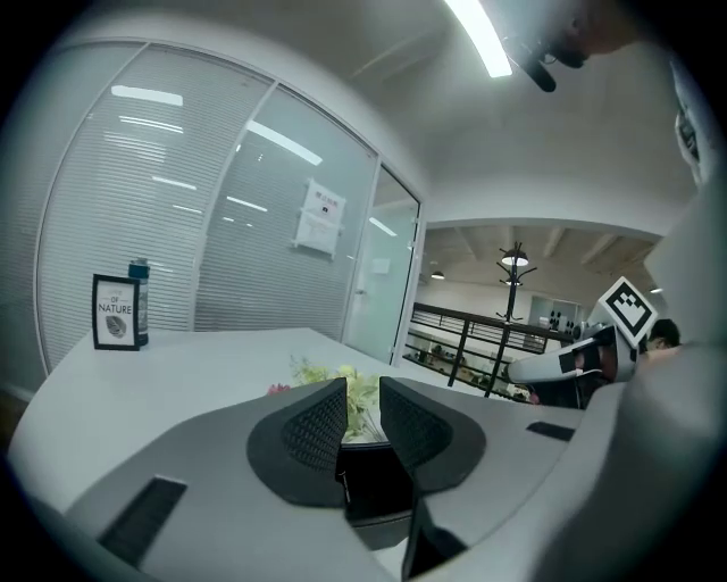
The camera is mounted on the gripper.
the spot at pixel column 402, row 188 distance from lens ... 189.4 cm
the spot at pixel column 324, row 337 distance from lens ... 86.7 cm
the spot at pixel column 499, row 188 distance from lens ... 162.3 cm
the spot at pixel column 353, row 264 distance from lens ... 145.7 cm
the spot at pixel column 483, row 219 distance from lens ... 174.7 cm
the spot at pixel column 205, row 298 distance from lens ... 73.2 cm
